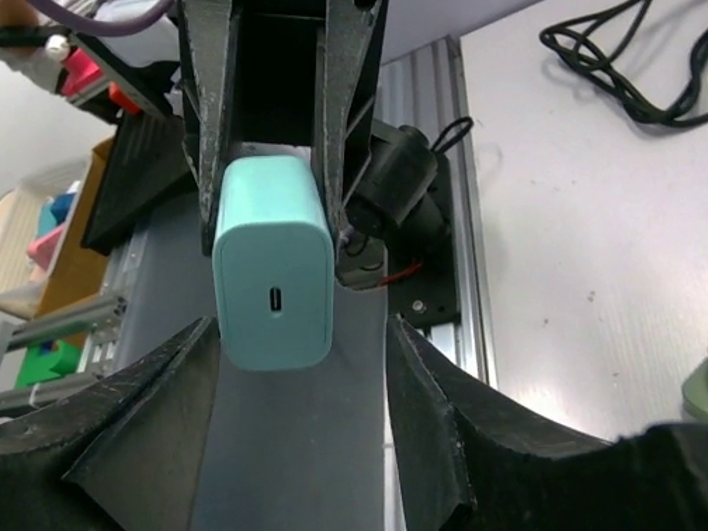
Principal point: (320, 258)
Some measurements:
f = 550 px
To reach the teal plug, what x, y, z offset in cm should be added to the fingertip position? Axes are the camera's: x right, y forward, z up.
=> -0.6, -2.0, 2.0
